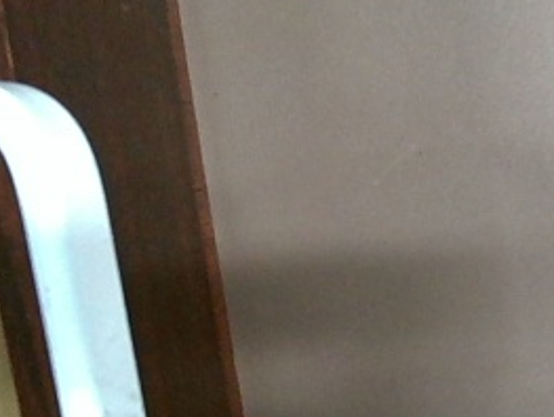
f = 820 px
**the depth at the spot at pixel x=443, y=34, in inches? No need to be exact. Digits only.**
10

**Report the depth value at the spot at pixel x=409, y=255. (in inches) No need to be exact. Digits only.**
11

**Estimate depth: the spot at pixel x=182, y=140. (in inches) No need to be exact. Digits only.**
11

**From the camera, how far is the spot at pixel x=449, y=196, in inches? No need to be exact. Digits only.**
10

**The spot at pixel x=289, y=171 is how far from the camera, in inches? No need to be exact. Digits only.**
11

